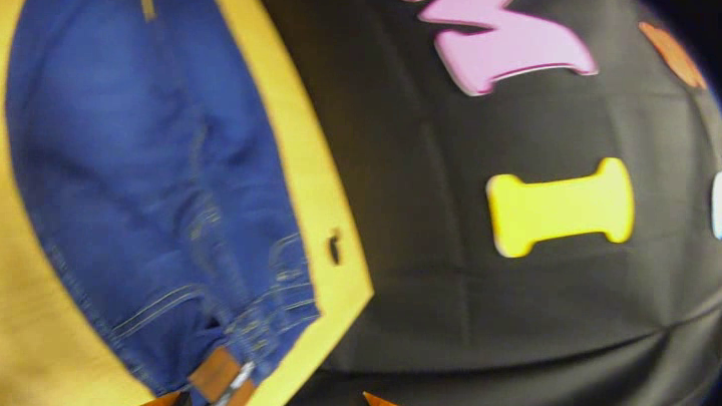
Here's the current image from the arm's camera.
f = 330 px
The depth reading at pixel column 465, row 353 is 64.9 centimeters.
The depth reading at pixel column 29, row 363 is 8.5 centimeters.
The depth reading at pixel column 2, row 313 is 8.2 centimeters.
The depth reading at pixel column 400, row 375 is 67.9 centimeters.
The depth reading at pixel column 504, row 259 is 58.4 centimeters.
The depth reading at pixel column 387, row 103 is 60.2 centimeters.
